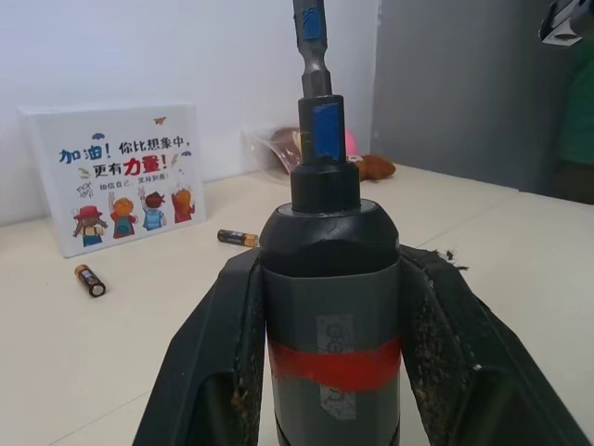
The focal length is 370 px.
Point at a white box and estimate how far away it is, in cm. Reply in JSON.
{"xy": [118, 164], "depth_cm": 40.2}
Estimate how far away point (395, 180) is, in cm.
69.2
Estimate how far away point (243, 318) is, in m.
0.067
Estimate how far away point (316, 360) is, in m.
0.080
